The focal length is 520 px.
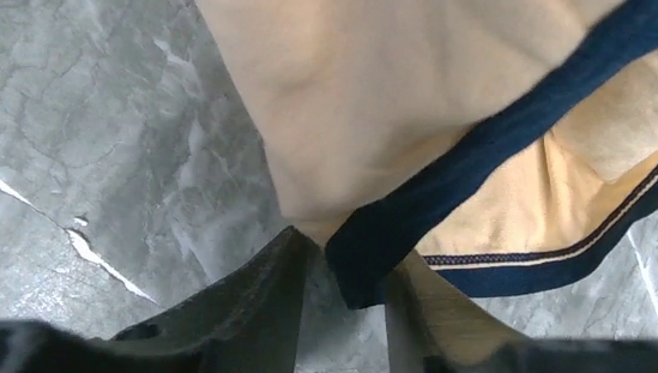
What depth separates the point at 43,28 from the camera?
5.35 inches

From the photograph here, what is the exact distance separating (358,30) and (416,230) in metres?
0.05

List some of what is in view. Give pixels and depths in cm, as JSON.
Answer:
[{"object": "underwear", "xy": [398, 31], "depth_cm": 8.1}]

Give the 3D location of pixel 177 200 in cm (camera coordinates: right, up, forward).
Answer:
(-4.2, -0.4, 14.7)

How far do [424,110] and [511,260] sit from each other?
104 mm

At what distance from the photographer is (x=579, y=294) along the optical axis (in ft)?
0.61

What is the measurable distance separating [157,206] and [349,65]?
8.0 centimetres

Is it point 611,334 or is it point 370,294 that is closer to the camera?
point 370,294

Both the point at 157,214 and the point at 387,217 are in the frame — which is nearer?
the point at 387,217

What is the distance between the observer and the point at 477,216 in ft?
0.55

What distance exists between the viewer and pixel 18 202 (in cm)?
13.6

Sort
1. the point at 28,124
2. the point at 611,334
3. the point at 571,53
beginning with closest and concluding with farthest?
the point at 571,53
the point at 28,124
the point at 611,334

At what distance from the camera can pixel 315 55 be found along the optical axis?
9.2 centimetres

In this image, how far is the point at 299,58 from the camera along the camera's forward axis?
9.4cm

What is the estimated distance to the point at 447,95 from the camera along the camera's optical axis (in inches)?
3.18

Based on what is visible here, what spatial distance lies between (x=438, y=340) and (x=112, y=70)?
0.371ft

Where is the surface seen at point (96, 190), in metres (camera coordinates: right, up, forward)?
(-0.061, -0.001, 0.141)

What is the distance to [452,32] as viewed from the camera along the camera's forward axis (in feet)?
0.25
